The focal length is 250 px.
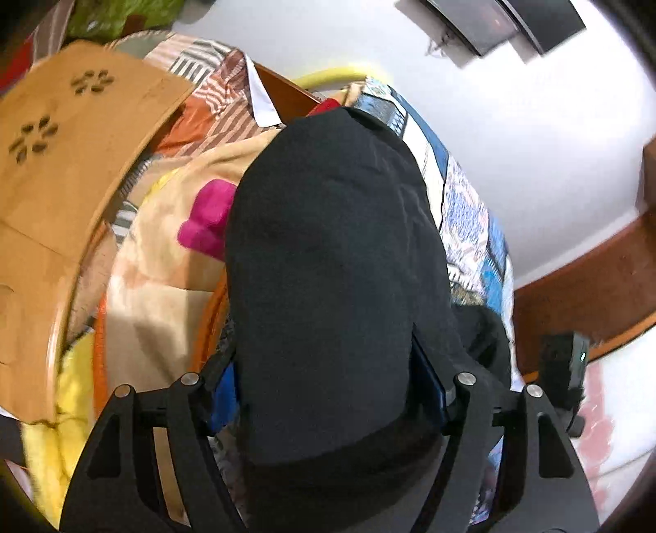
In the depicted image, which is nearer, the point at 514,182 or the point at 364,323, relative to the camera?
the point at 364,323

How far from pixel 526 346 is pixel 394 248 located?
7.436 feet

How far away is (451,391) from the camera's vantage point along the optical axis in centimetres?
6.5

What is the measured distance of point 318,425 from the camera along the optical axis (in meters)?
0.074

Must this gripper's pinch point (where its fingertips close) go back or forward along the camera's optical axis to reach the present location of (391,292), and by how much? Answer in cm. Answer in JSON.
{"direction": "back", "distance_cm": 3.4}

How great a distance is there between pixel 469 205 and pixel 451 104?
794 mm

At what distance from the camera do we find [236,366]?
85 mm

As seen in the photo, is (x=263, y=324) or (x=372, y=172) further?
(x=372, y=172)

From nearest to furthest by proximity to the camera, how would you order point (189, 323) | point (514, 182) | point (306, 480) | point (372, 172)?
point (306, 480) → point (372, 172) → point (189, 323) → point (514, 182)

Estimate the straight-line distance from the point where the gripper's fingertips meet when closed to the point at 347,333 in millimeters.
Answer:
47

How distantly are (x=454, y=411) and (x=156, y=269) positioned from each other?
20.6cm

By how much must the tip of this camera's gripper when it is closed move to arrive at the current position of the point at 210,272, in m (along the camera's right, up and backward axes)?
(-0.096, 0.029, -0.059)

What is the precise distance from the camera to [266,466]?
2.79 inches

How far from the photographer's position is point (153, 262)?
164 millimetres

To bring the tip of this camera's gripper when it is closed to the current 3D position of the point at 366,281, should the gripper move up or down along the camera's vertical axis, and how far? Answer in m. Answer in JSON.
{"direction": "up", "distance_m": 0.029}

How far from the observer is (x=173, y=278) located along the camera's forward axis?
170 mm

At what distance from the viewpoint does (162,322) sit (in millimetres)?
143

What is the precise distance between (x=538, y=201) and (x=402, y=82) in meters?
1.168

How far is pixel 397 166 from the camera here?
5.18 inches

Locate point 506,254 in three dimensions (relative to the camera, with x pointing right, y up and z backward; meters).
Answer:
(0.560, 0.034, -0.654)

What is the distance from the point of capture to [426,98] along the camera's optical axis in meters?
0.919

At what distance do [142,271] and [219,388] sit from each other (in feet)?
0.469

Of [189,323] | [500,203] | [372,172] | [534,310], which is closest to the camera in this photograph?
[372,172]

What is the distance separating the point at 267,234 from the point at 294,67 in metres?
1.193

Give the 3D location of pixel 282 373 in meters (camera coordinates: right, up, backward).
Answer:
(-0.016, -0.037, -0.081)

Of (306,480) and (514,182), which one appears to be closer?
(306,480)

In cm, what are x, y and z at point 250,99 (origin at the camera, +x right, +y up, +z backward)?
(-18.3, 38.6, -47.3)
